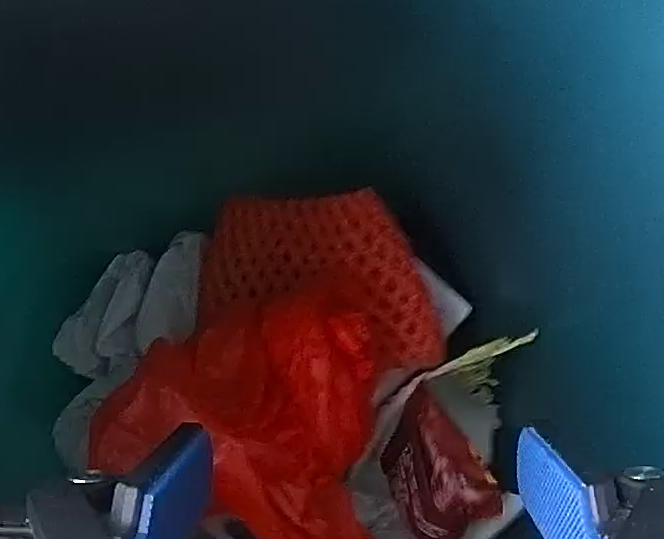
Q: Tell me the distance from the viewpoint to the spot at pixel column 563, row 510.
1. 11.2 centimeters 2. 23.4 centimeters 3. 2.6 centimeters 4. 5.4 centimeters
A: 1
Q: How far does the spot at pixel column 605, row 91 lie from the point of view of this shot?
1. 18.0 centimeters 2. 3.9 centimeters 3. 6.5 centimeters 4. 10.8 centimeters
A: 1
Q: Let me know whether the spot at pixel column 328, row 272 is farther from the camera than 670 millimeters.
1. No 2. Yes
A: 1
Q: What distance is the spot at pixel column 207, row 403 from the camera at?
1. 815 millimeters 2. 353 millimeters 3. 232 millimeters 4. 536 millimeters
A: 3
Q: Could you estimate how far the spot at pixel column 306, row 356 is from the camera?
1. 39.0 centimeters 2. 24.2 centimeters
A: 2
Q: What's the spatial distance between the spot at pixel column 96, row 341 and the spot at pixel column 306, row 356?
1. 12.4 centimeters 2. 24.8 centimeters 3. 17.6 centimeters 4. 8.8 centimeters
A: 4
